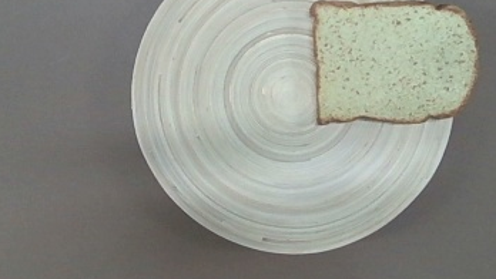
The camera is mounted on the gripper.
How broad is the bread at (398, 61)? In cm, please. Around 13.8 cm across.
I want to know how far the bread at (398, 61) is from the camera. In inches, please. Roughly 19.3 in.
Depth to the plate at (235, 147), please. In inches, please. It's roughly 21.5 in from the lens.
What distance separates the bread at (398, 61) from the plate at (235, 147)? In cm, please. Looks like 17.5 cm.
